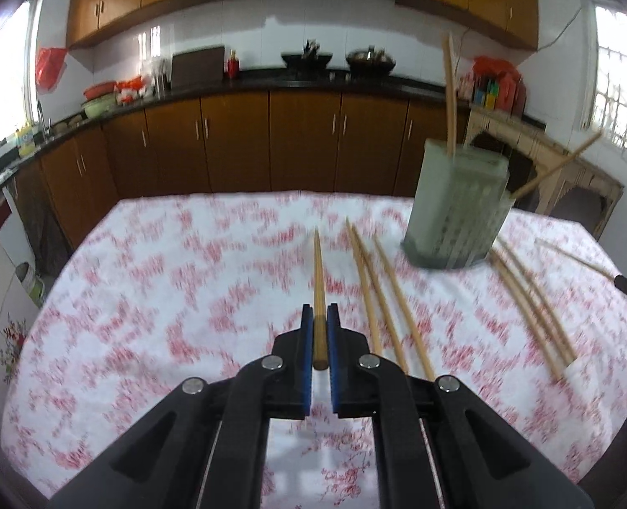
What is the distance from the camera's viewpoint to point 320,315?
125 millimetres

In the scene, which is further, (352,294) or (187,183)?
(187,183)

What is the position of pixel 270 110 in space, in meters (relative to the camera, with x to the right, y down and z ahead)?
(-0.232, -0.757, 1.191)

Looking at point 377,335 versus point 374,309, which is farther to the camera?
point 374,309

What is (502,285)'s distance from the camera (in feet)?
0.919

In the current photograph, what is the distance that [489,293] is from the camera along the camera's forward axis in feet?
0.883

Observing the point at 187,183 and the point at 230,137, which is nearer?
the point at 230,137

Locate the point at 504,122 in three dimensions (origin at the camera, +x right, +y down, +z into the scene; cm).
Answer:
(91.2, -62.9, 86.0)

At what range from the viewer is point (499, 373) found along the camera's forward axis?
7.37 inches

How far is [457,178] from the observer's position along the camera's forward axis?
8.63 inches

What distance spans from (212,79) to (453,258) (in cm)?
188.7

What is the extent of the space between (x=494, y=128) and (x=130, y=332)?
1513 millimetres

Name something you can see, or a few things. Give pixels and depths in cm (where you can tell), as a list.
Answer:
- wooden chopstick (319, 278)
- pale green perforated utensil holder (459, 206): 24.1 cm

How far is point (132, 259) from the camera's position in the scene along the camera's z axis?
0.944 feet

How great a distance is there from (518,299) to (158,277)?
0.460 m

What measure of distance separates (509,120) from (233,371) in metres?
1.366

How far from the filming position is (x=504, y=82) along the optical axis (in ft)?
3.779

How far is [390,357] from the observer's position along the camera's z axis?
8.35 inches
